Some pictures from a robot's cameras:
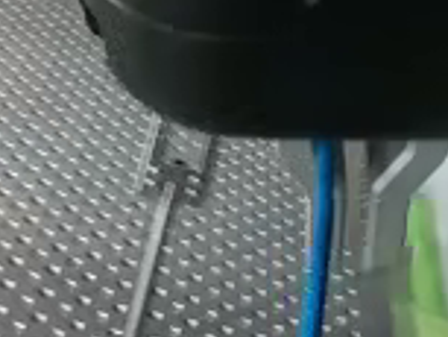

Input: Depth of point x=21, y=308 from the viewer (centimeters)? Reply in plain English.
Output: It's about 47.6 cm away.
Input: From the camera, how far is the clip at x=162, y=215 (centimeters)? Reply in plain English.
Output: I'd say 41.8 cm.
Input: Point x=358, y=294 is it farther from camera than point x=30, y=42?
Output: No
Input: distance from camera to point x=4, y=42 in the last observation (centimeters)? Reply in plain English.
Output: 71.1 cm from the camera.
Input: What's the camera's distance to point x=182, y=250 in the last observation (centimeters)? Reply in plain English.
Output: Maybe 55.2 cm.
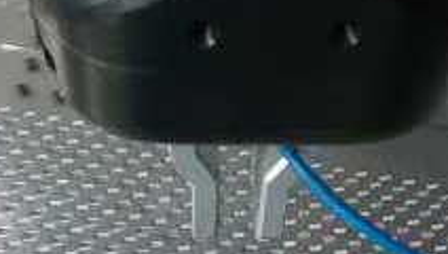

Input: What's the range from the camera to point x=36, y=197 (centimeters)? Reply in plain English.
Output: 47.4 cm from the camera.
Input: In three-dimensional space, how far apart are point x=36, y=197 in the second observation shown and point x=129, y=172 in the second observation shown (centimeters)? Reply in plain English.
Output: ~7.4 cm
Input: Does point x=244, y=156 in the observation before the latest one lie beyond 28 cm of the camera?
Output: Yes
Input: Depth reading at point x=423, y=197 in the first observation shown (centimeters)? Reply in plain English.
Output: Estimated at 68.6 cm.
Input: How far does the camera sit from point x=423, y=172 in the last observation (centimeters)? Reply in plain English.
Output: Maybe 55.4 cm.
